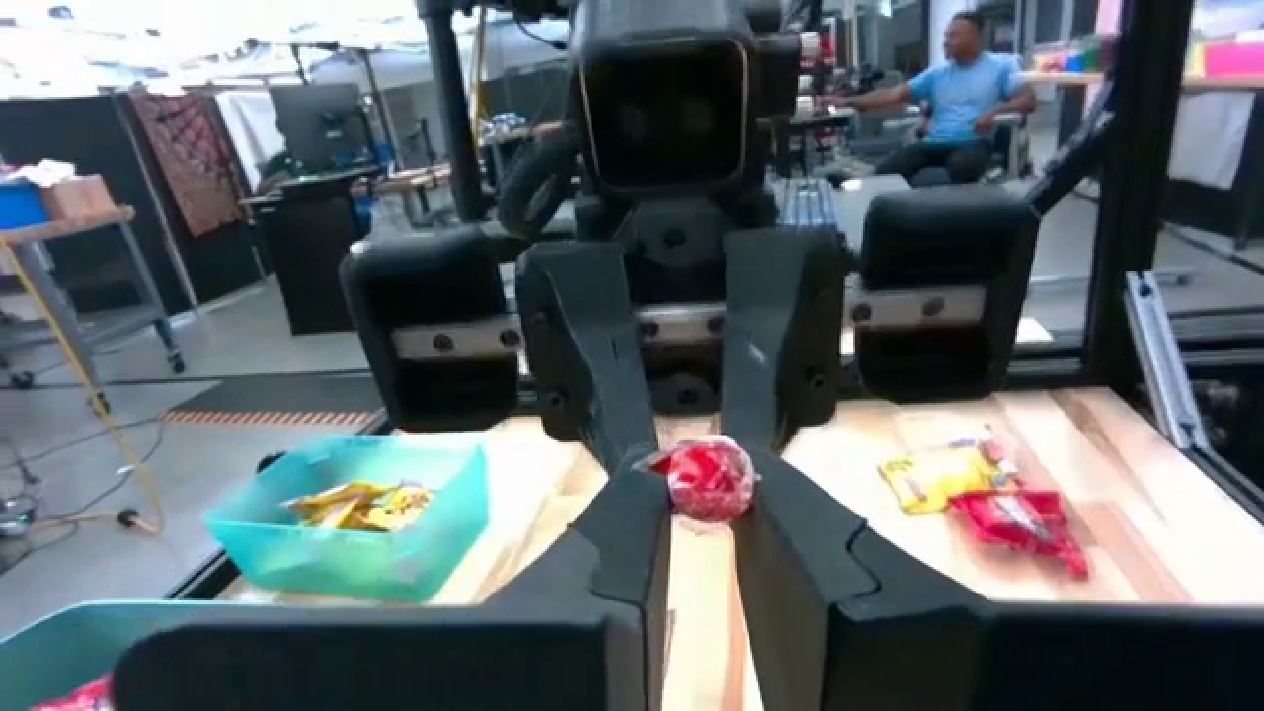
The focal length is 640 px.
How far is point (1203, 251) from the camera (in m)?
3.172
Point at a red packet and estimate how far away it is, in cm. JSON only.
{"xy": [1016, 520], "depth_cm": 41.2}
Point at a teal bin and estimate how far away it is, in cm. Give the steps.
Pixel: (348, 563)
Edges: (208, 523), (488, 517)
Size in the image = sqrt((488 - 208)^2 + (523 - 517)^2) = 280 px
Actual size ≈ 20.0 cm
Depth = focal length * actual size / size in the image = 640 * 20.0 / 280 = 45.7 cm
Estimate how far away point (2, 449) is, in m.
3.053
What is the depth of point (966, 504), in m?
0.441
